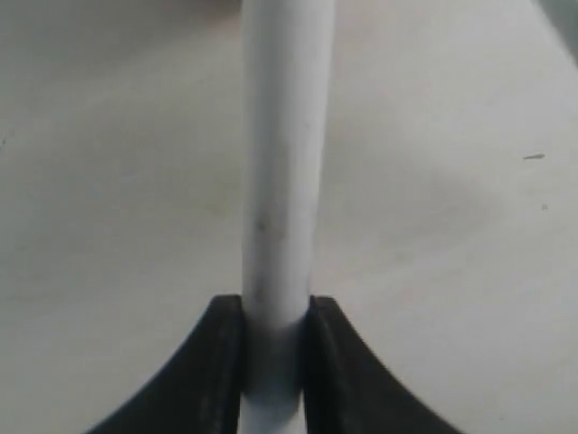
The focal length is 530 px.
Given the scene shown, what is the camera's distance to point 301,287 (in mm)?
103

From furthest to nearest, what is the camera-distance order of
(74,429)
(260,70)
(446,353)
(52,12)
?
(446,353)
(74,429)
(52,12)
(260,70)

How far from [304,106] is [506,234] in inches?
11.13

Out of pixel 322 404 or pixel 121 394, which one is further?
pixel 121 394

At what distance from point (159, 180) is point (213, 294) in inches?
2.88

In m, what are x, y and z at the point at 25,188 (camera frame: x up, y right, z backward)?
(0.015, -0.143, -0.285)

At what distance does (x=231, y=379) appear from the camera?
0.09 meters

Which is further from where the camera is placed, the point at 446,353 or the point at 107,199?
the point at 446,353

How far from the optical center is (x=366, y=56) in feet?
1.00

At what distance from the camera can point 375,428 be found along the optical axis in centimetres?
7.1

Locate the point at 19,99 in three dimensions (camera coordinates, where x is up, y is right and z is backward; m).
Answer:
(0.063, -0.143, -0.278)

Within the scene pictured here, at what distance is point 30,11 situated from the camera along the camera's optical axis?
0.27 m

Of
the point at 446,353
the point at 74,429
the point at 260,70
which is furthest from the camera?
the point at 446,353

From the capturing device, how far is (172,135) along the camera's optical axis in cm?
29.4

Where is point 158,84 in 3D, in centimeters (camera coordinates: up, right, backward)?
(7.3, -7.2, -28.8)

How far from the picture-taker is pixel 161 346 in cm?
30.9

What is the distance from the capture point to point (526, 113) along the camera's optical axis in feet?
1.07

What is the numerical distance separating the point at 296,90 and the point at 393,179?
24.2 cm

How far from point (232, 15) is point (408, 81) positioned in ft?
0.35

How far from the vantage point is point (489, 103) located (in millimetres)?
320

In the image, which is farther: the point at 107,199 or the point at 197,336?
the point at 107,199

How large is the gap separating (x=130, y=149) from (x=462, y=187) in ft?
0.65

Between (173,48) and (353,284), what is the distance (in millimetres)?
171
